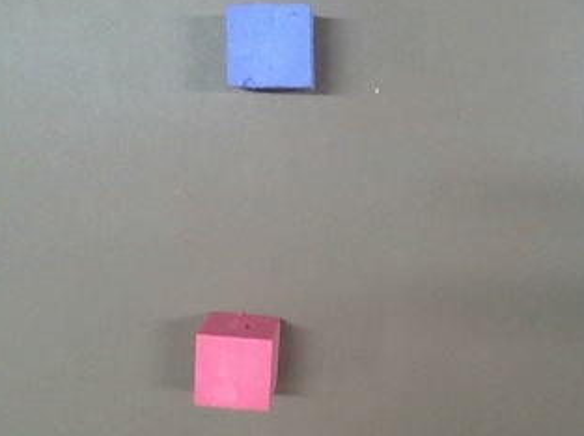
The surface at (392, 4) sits 57.3cm from the camera.
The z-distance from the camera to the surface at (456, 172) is 58.9cm.
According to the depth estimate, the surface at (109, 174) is 61.3cm from the camera.
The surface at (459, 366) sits 61.3cm from the camera.
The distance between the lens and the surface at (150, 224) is 61.7cm.
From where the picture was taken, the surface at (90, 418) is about 64.9cm away.
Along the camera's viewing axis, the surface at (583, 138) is 57.6cm out.
